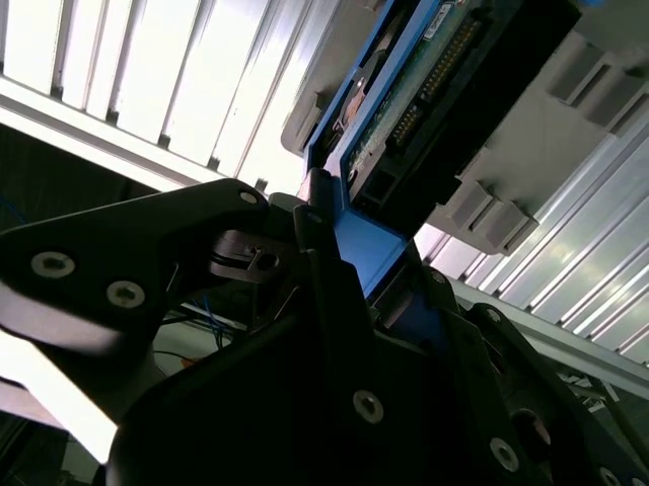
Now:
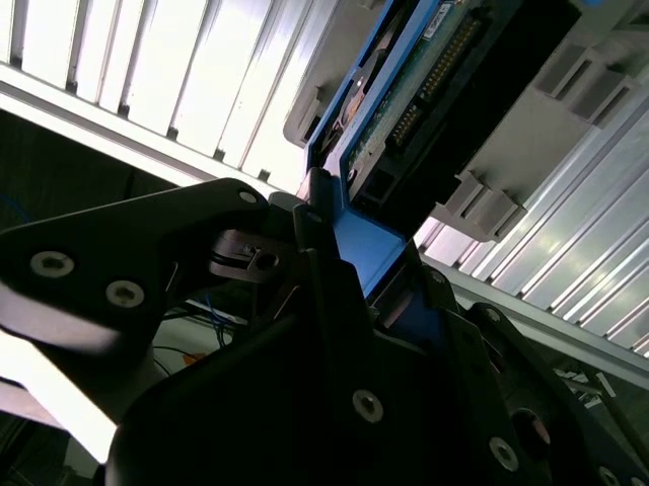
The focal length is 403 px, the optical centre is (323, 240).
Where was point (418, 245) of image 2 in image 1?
[422, 254]
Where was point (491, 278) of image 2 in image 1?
[498, 292]
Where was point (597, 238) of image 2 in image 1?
[613, 247]
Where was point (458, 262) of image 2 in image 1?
[465, 275]
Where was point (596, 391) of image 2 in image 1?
[600, 396]
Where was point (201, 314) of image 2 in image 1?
[199, 318]
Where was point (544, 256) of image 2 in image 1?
[555, 268]
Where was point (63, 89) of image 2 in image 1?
[48, 95]
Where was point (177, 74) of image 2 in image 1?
[169, 79]
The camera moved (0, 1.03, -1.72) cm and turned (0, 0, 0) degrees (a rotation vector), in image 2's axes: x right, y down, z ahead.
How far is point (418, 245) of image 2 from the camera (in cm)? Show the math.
Match in image 1: (422, 254)
Lens distortion: small
With the camera's turn undone = (422, 254) rotated by (0, 0, 0) degrees = (422, 254)
Parallax in y = 254 − 245 = 9 px, too small to triangulate
Depth by eye ≈ 37.2 cm
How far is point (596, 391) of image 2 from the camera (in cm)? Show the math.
Match in image 1: (600, 396)
Lens distortion: small
With the camera's turn undone = (600, 396) rotated by (0, 0, 0) degrees = (600, 396)
Parallax in y = 396 − 391 = 5 px, too small to triangulate
Depth by eye ≈ 143.4 cm
